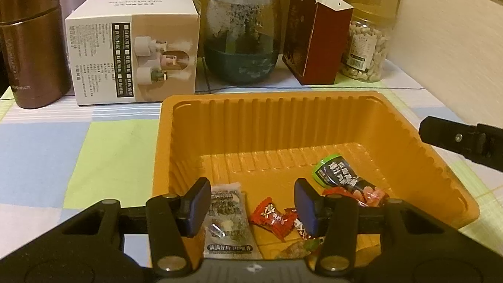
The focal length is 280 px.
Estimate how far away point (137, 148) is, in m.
0.306
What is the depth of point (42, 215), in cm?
20.3
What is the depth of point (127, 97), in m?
0.370
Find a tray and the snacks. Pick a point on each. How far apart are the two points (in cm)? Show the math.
Tray: at (443, 178), depth ~ 22.5 cm
Snacks: at (274, 216), depth ~ 23.9 cm
Difference across the image ~ 17.3 cm
Depth difference = 23.9 - 22.5 = 1.4 cm
Total distance = sqrt(difference across the image**2 + depth difference**2) = sqrt(17.3**2 + 1.4**2) = 17.4 cm
